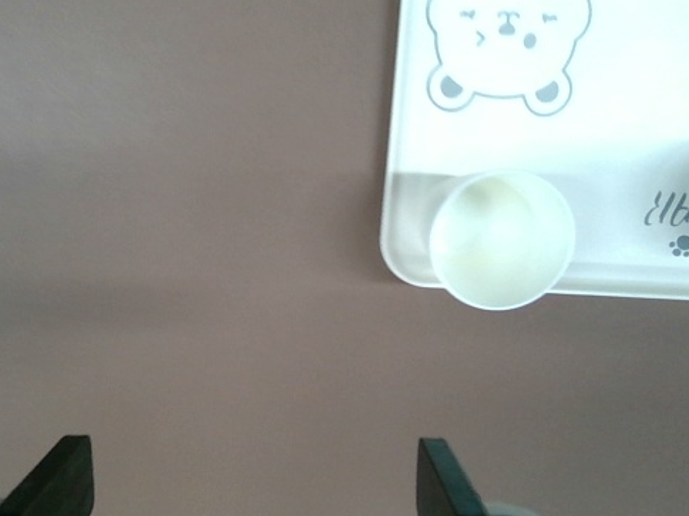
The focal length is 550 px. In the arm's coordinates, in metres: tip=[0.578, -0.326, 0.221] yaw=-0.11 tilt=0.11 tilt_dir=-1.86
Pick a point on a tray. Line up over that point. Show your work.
Tray: at (627, 95)
Going straight down, the gripper lands at: (280, 285)
Gap right in the image ≈ 0.227 m
Gap up in the image ≈ 0.125 m
Image right, in the arm's axes = (cos(yaw), sin(yaw)) = (cos(-0.11), sin(-0.11)) = (0.994, -0.110)
Image up, in the arm's axes = (-sin(yaw), cos(yaw)) = (0.110, 0.994)
Move = gap right · image right + gap up · image up = 0.227 · (0.994, -0.110) + 0.125 · (0.110, 0.994) = (0.239, 0.099) m
Target = tip + move = (0.578, -0.326) + (0.239, 0.099) = (0.817, -0.227) m
Length of the move = √(0.239² + 0.099²) = 0.259 m
Already lined up (within 0.02 m)? 0.259 ≥ 0.02, so no
